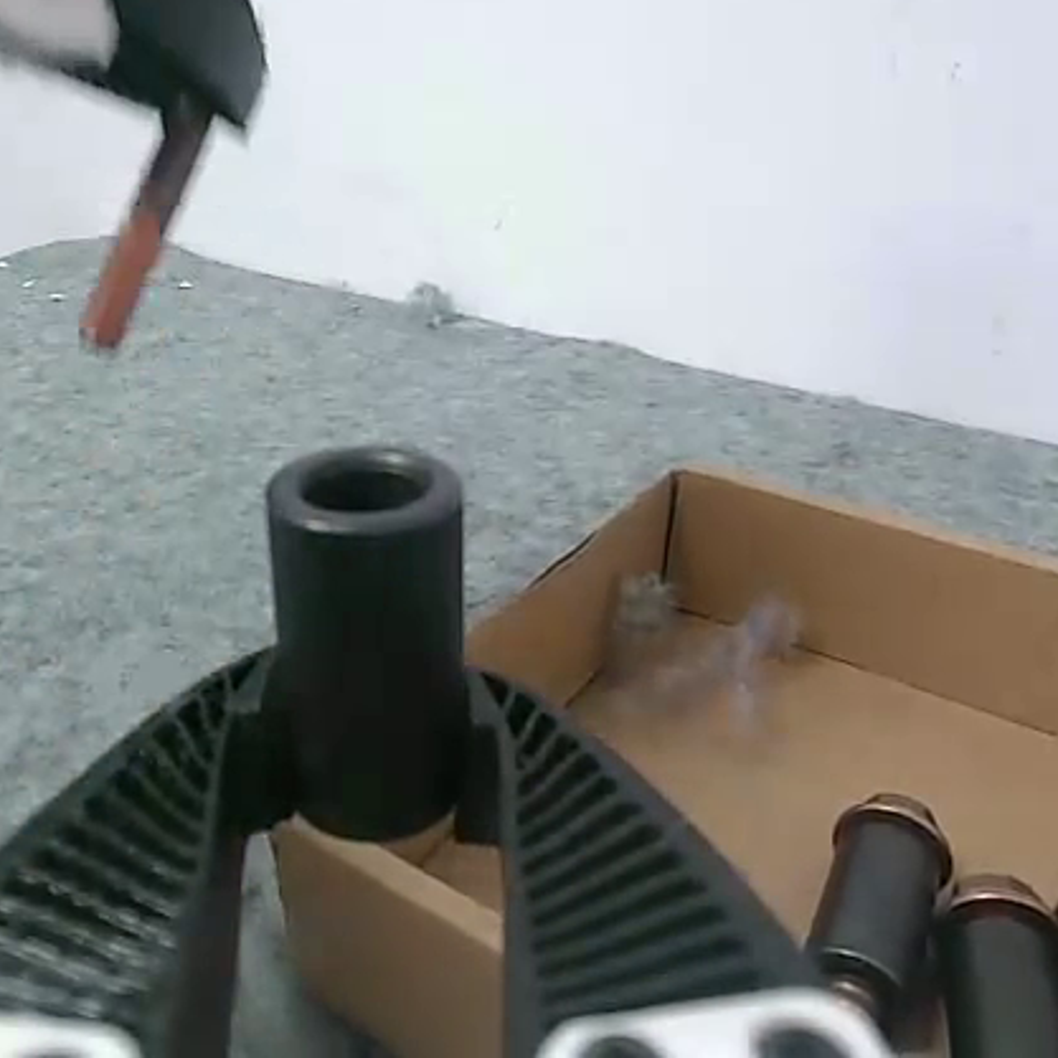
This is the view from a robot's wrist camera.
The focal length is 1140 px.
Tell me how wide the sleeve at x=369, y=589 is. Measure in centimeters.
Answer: Looks like 1.8 centimeters.
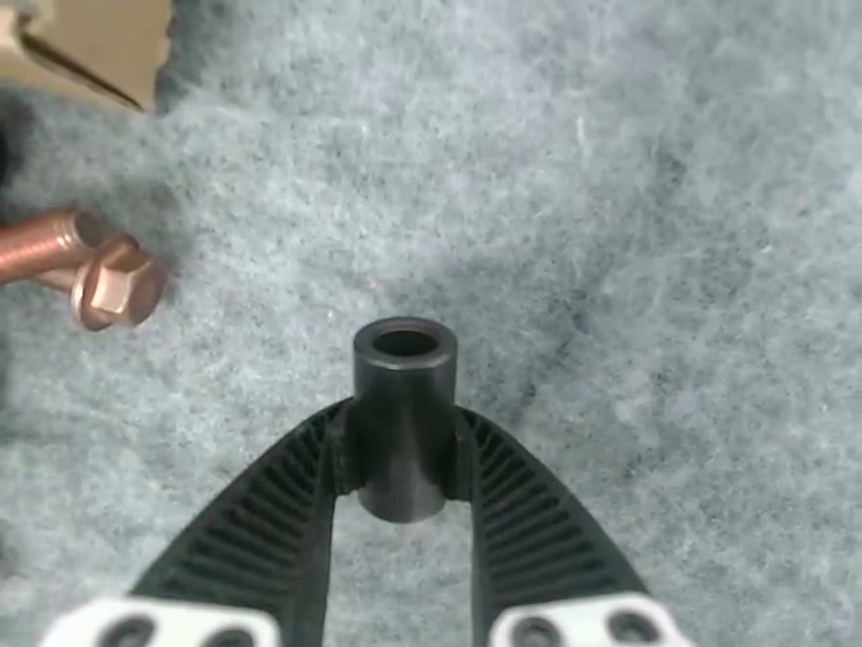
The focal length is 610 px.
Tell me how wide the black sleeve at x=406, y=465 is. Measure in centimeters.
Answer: Looks like 2.0 centimeters.
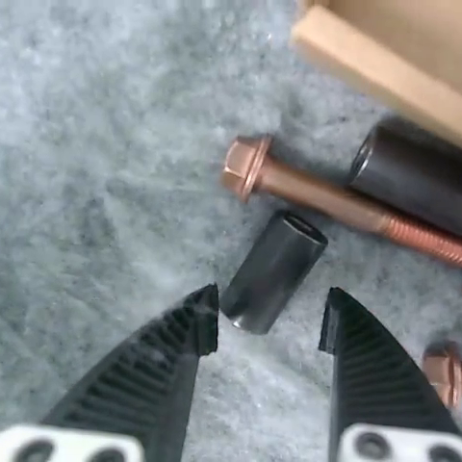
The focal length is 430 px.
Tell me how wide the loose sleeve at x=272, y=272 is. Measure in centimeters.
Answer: Looks like 1.7 centimeters.
